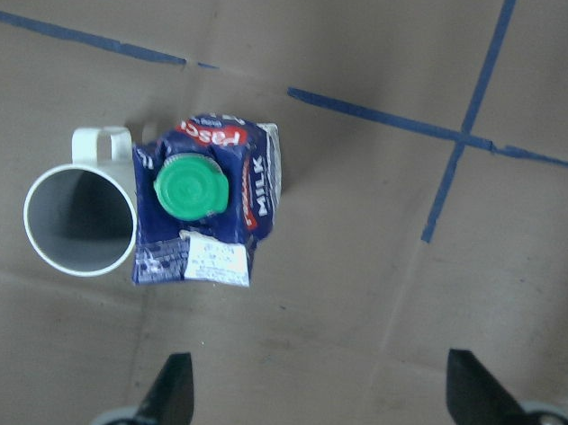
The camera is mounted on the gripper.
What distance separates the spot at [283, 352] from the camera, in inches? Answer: 17 in
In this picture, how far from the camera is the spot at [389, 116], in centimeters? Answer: 37 cm
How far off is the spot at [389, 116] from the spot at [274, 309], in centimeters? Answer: 22 cm
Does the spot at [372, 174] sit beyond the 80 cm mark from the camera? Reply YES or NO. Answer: NO
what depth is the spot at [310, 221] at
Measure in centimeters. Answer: 40 cm
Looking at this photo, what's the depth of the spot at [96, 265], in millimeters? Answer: 312 mm
